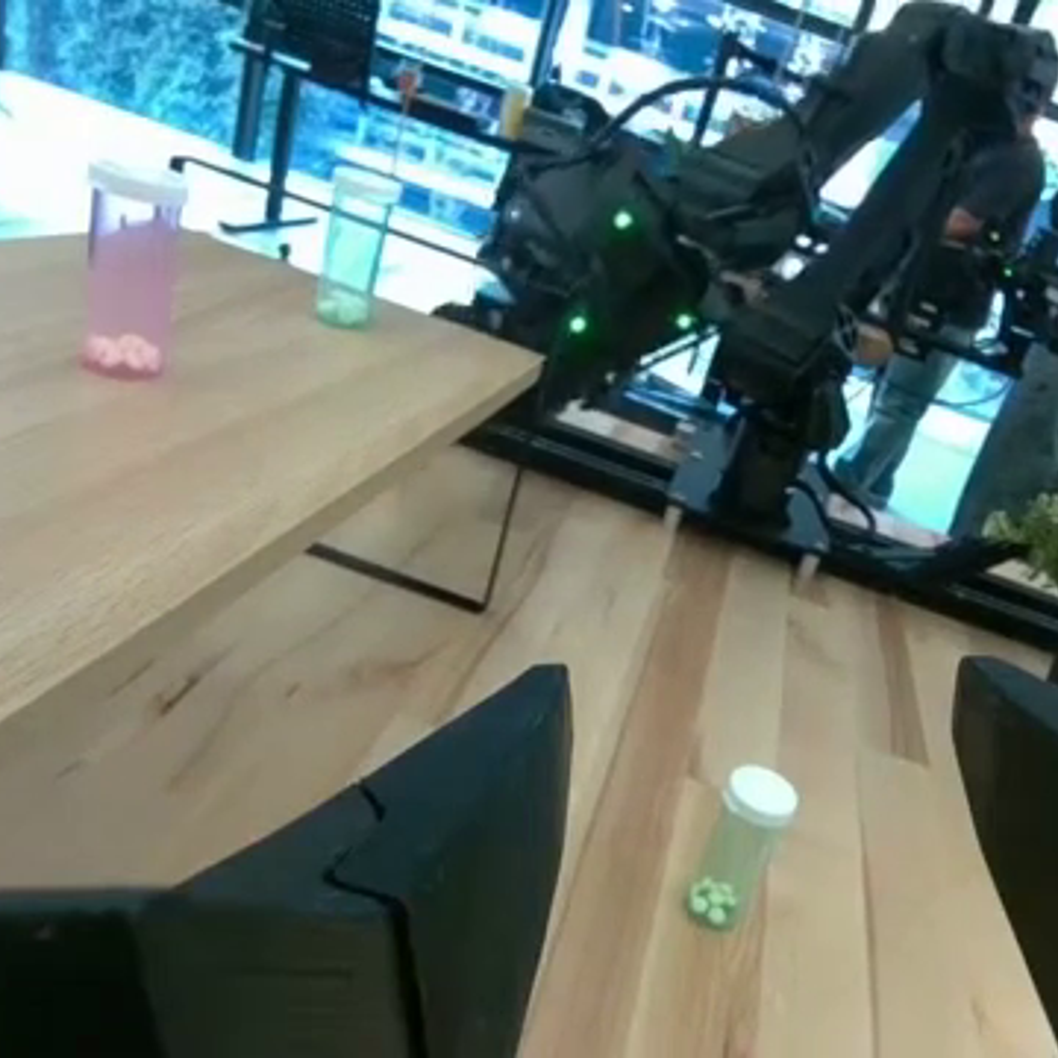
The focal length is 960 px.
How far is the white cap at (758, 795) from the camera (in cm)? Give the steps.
True size: about 2.7 cm
Endpoints: (728, 780), (794, 813)
Size in the image = sqrt((794 - 728)^2 + (813 - 780)^2) = 74 px
Depth = focal length * true size / size in the image = 960 * 2.7 / 74 = 35.0 cm
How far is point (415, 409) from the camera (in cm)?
34.9
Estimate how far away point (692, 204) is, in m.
0.553
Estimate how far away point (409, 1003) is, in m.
0.061
